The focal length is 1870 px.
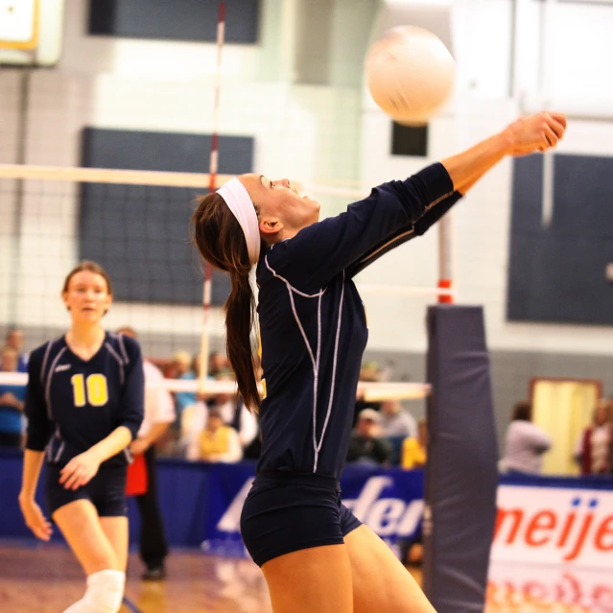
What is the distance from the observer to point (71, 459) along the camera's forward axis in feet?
22.6

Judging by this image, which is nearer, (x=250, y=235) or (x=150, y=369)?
(x=250, y=235)

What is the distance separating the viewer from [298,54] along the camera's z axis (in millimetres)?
22747

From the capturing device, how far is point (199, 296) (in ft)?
68.3

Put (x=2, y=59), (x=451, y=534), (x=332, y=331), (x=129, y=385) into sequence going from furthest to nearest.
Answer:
1. (x=2, y=59)
2. (x=451, y=534)
3. (x=129, y=385)
4. (x=332, y=331)

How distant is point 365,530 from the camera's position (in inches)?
179

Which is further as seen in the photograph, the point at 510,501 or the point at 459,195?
the point at 510,501

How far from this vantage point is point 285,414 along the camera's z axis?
13.7 feet

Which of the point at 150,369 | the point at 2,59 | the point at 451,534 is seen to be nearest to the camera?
the point at 451,534

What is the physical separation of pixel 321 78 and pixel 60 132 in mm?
3212

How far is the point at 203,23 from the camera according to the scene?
22647 millimetres

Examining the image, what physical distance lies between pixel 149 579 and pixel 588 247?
12.6 meters

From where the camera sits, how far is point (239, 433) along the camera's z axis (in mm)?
15746

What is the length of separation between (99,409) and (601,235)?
16908 mm

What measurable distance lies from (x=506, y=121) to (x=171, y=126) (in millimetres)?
4082

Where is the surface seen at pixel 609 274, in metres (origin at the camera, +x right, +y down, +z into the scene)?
(3.75, -0.39, 23.18)

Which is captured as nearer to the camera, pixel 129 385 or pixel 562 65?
pixel 129 385

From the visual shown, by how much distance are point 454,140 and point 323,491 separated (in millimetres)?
18964

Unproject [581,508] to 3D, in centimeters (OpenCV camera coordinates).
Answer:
(218, 160, 1483)

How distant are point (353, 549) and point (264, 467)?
1.30 ft

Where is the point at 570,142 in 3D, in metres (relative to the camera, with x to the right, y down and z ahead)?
(3.28, -2.04, 23.28)

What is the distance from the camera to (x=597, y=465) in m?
17.2

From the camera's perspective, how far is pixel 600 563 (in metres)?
14.5
